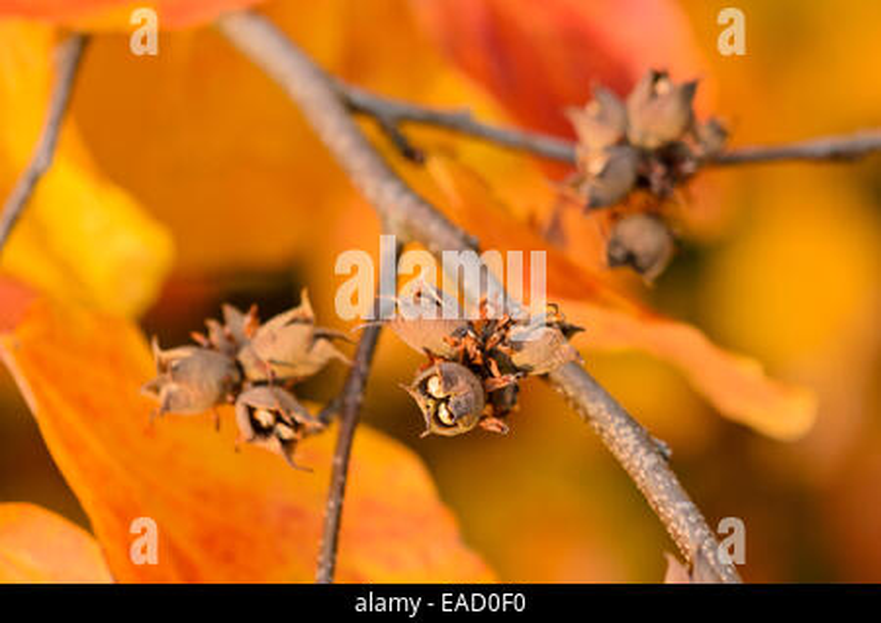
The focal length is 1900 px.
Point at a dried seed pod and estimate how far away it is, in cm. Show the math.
Pixel: (290, 347)
Edges: (241, 365), (337, 332)
Apparent size = √((337 - 241)² + (365 - 332)²) = 102 px
Physical size ≈ 1.2 cm
Distance from the camera = focal length · physical size / apparent size = 1900 · 1.2 / 102 = 22.4 cm
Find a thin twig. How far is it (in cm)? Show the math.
Pixel: (455, 239)
Edges: (235, 16), (737, 580)
Apparent size = √((737 - 235)² + (580 - 16)²) = 755 px
Physical size ≈ 8.9 cm
Distance from the camera = focal length · physical size / apparent size = 1900 · 8.9 / 755 = 22.4 cm
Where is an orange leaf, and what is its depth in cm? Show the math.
Pixel: (629, 314)
Edges: (429, 173), (801, 431)
Apparent size = √((801 - 429)² + (431 - 173)²) = 453 px
Physical size ≈ 5.8 cm
Distance from the camera = focal length · physical size / apparent size = 1900 · 5.8 / 453 = 24.3 cm
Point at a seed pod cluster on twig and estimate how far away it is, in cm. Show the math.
Pixel: (641, 161)
Edges: (627, 265), (654, 71)
Apparent size = √((654 - 627)² + (265 - 71)²) = 196 px
Physical size ≈ 2.5 cm
Distance from the camera = focal length · physical size / apparent size = 1900 · 2.5 / 196 = 24.2 cm
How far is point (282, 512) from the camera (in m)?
0.253
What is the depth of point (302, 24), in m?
0.313
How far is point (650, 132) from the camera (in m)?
0.240
